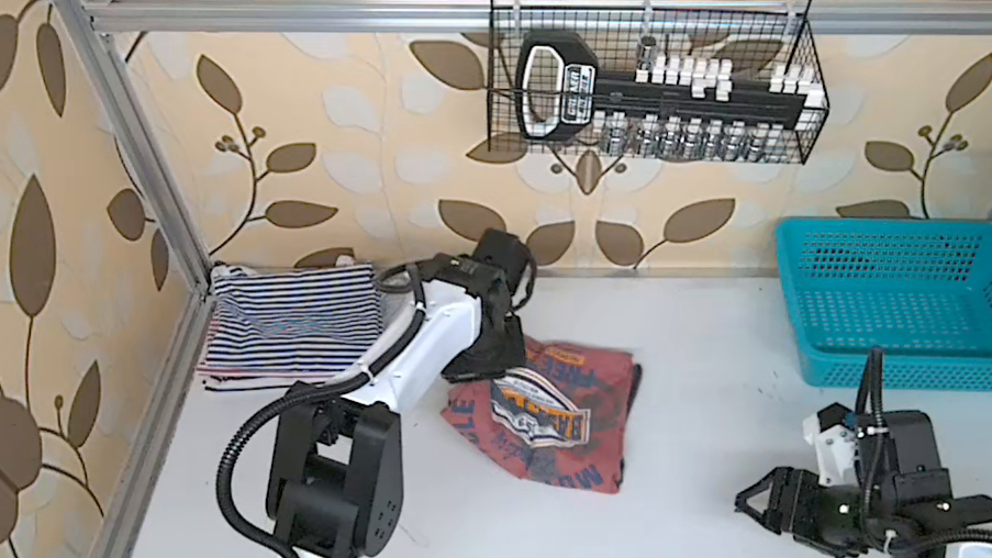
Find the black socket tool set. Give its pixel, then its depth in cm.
(651, 105), 86.0 cm
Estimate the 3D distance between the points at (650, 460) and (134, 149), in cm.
78.6
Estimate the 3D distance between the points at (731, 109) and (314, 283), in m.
0.603
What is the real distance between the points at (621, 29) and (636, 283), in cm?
40.9
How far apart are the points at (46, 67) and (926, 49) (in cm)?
102.4
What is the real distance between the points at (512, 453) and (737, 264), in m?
0.515
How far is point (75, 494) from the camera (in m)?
0.964
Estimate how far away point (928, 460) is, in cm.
69.8
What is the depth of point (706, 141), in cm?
89.5
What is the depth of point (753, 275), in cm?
124.3
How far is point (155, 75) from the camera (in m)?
1.012
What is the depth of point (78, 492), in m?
0.972
